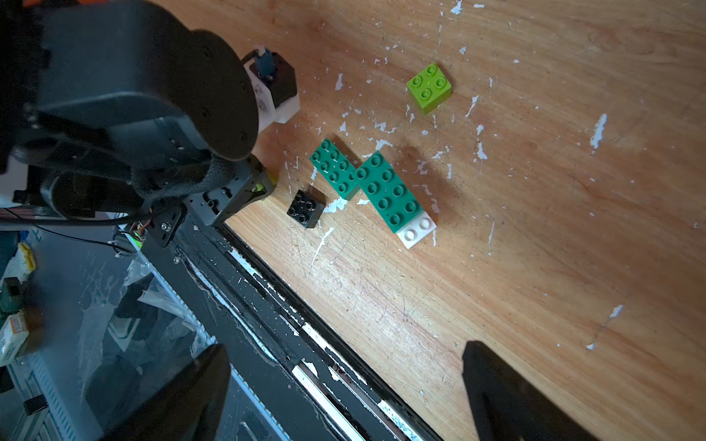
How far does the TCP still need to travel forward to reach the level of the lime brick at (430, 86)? Approximately 20.9 centimeters.
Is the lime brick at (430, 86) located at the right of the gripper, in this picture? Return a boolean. True
